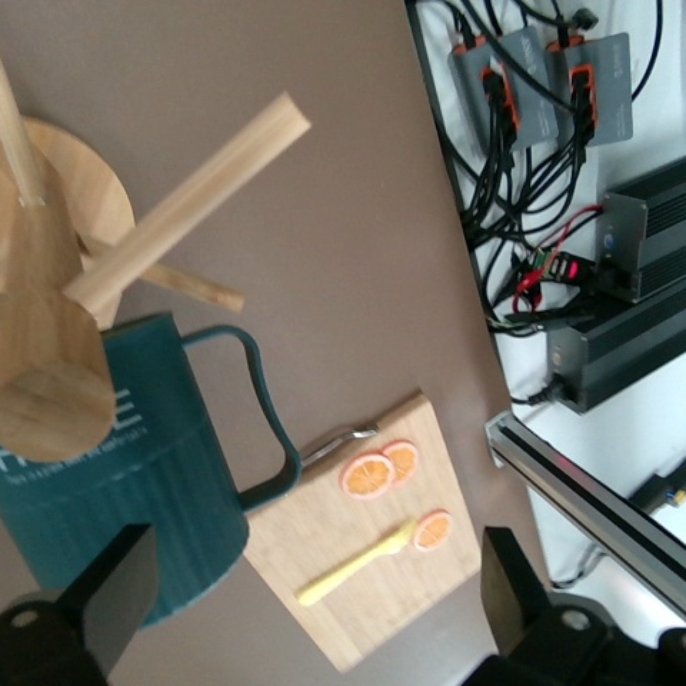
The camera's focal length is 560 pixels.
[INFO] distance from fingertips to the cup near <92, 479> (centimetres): 7.5
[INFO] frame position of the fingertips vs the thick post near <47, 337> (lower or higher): lower
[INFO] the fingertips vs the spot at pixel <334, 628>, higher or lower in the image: higher
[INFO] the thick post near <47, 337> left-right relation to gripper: left
